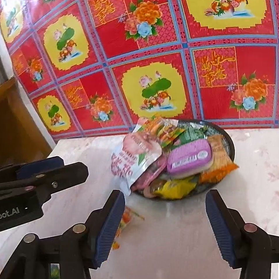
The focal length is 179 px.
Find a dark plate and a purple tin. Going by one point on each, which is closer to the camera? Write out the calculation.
Dark plate: at (229, 141), depth ≈ 25.6 cm
Purple tin: at (189, 160), depth ≈ 20.8 cm
Comparison: 20.8 < 25.6
Closer: purple tin
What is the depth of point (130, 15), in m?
0.216
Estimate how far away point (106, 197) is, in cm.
25.3
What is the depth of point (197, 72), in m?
0.264
